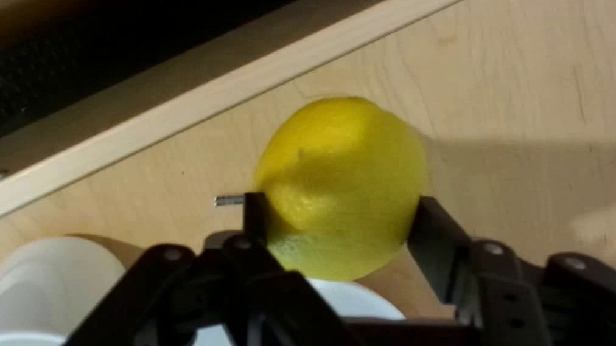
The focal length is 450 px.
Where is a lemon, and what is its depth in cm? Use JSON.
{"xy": [339, 172], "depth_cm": 15.6}
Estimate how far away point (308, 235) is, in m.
0.16
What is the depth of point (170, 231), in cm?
28.2
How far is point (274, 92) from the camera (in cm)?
26.2
